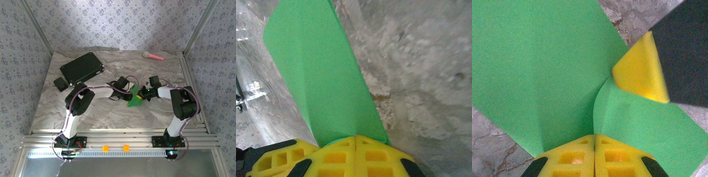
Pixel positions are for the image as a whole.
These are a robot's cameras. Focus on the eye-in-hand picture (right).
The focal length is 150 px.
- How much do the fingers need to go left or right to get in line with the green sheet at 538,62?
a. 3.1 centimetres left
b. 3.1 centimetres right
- a
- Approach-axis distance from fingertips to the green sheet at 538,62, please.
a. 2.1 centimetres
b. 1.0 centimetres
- b
